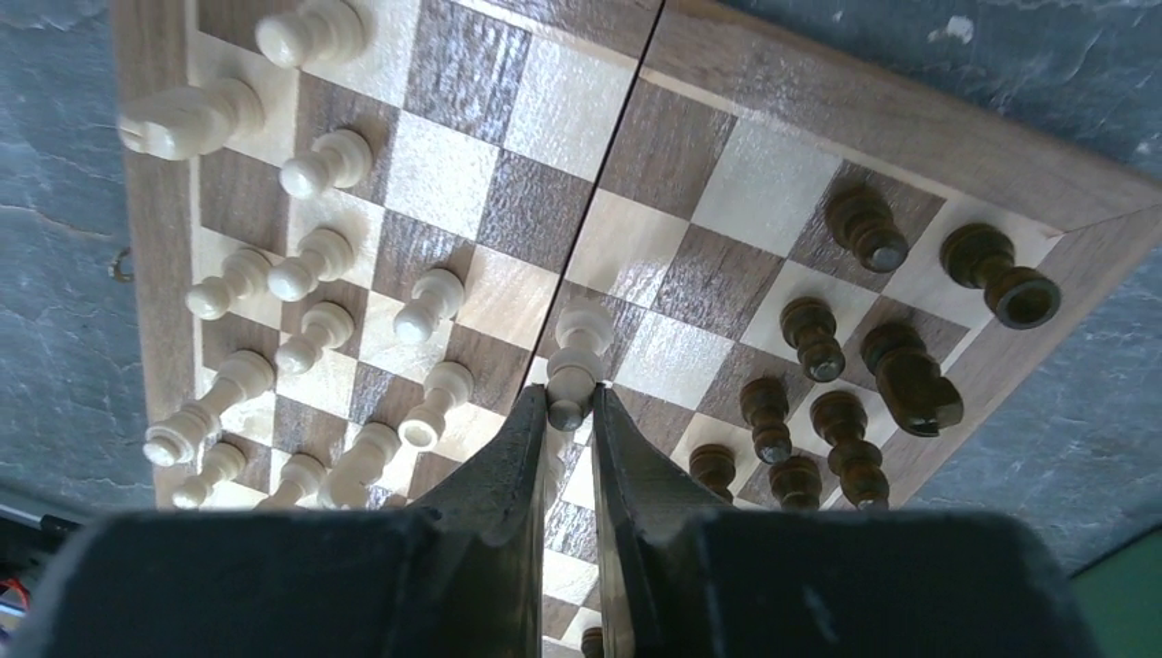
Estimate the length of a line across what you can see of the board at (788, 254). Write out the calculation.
True span ≈ 30.8 cm
Edges: (136, 254), (1143, 254)
Span in the image = 1143 - 136 = 1007 px
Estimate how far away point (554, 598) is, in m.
0.266
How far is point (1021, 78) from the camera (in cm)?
16.1
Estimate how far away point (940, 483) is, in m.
0.234
